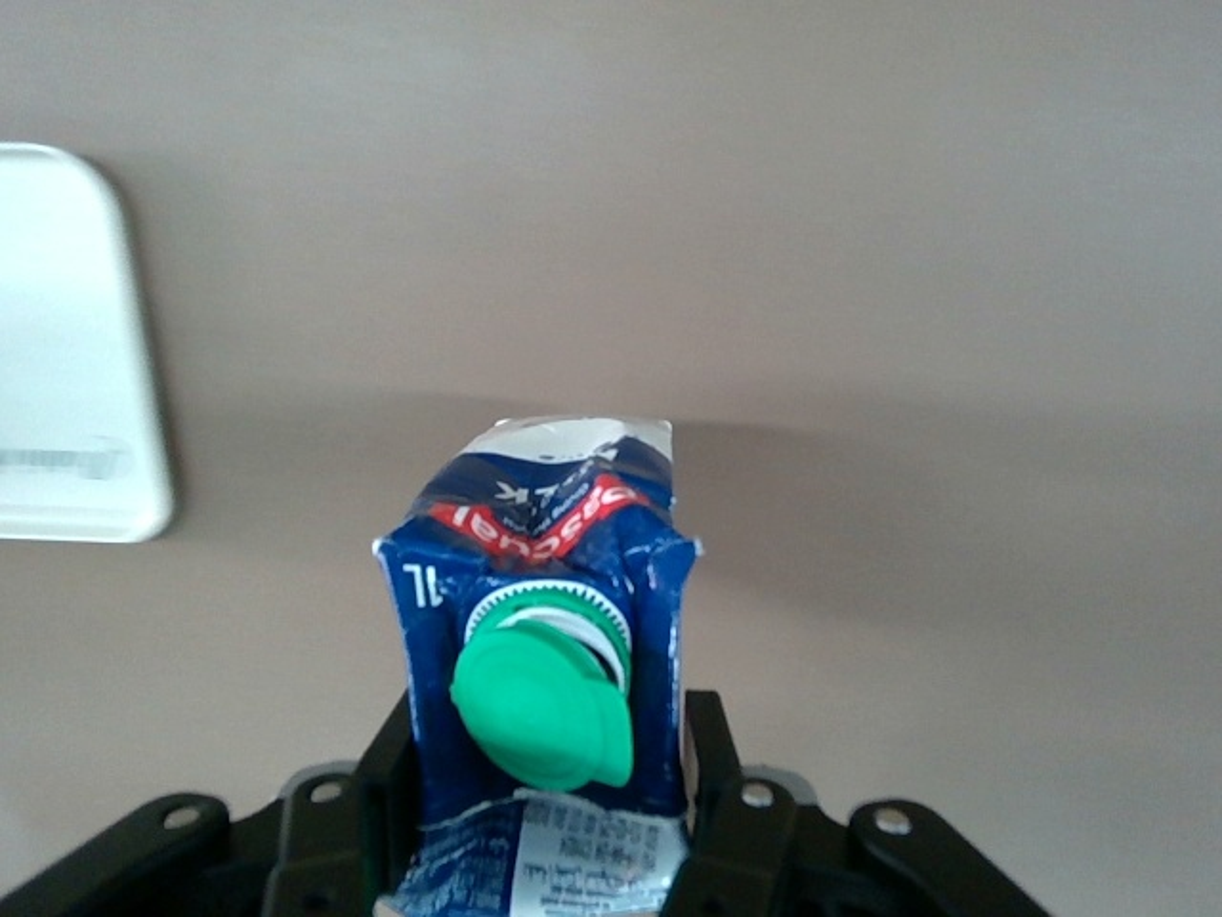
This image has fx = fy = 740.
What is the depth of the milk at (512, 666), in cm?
13.4
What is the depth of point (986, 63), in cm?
33.9
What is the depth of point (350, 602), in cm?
45.3
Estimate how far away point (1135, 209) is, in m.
0.355
